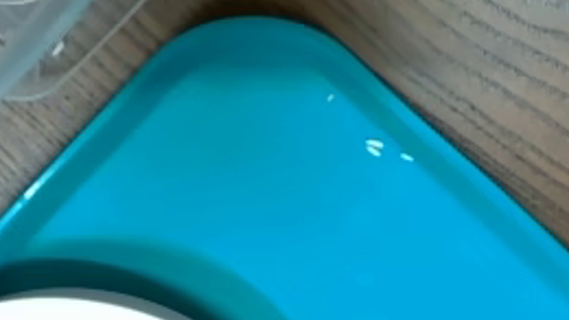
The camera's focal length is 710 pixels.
In this image, the depth of pixel (535, 305) is roughly 11.2 inches.
The camera sees pixel (119, 286) at a depth of 11.4 inches.
Seen from the camera, pixel (62, 152) lies at a depth of 10.7 inches.
Seen from the camera, pixel (305, 290) lies at a depth of 11.3 inches.
